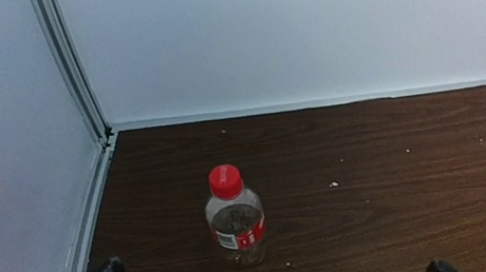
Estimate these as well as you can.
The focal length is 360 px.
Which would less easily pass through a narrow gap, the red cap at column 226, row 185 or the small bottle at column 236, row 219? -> The small bottle.
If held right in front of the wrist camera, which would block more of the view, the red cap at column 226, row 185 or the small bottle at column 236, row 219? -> The small bottle.
